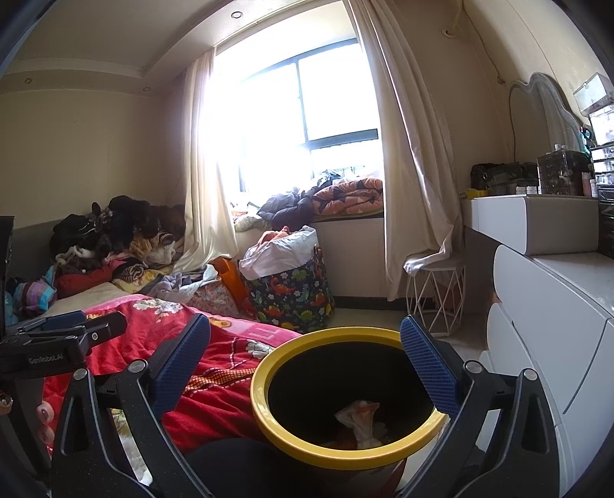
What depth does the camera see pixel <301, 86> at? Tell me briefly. Looks like 2.18 m.
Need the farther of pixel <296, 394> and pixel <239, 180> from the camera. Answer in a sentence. I'd go with pixel <239, 180>.
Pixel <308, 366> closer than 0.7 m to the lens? Yes
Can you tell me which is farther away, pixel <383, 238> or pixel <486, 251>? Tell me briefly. Pixel <383, 238>, I'd say.
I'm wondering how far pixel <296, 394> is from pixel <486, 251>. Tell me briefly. 1.33 m
